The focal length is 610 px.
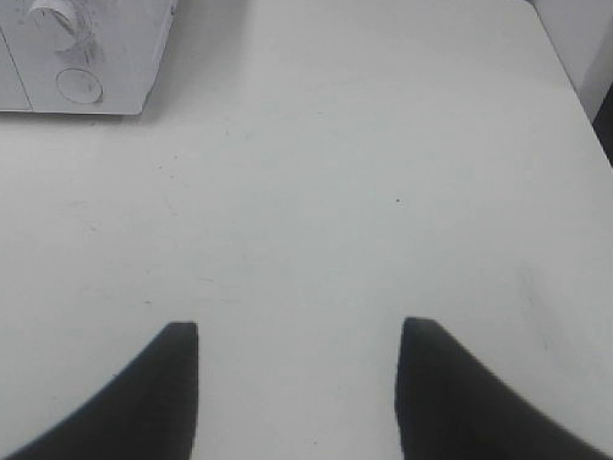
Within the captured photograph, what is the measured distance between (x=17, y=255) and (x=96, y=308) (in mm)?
80

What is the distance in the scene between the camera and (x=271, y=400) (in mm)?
380

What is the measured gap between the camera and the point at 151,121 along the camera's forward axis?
1.781 ft

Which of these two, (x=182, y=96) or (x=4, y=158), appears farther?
(x=182, y=96)

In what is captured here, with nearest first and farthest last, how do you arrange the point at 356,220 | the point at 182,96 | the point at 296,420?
the point at 296,420
the point at 356,220
the point at 182,96

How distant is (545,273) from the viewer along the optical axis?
0.450 m

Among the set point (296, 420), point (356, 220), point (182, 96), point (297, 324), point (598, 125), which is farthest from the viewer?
point (598, 125)

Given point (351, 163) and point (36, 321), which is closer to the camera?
point (36, 321)

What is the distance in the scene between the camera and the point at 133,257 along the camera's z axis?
44.6 cm

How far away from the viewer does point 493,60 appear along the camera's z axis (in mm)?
623

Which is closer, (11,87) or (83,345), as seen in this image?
(83,345)

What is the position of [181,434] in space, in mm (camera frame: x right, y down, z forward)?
(-21, 34, 105)

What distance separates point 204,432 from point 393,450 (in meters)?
0.111

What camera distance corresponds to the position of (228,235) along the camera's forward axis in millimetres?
461

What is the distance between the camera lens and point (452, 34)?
65.0 centimetres

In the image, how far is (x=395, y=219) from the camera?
47.8 centimetres

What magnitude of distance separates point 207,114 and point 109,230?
0.493ft

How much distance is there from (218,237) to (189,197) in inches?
1.93

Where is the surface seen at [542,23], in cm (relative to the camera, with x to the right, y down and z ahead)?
(26.0, -22.7, 67.3)

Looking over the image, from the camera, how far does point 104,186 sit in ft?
1.612

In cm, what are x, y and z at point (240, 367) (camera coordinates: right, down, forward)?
(-4.2, 8.8, 39.4)

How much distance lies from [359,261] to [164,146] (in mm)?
200

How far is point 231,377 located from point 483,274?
0.194 metres
